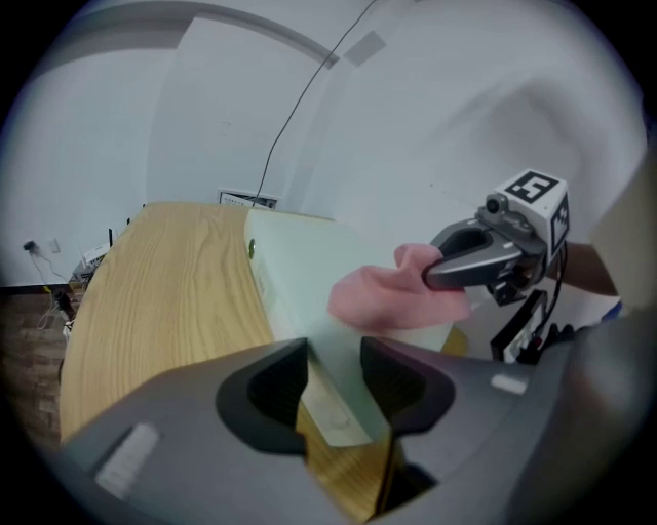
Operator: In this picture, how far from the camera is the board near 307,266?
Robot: About 15.1 cm.
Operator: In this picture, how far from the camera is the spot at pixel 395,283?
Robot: About 13.4 cm.
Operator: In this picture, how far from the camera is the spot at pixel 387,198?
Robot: About 44.1 cm.
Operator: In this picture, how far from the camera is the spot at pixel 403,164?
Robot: About 38.8 cm.
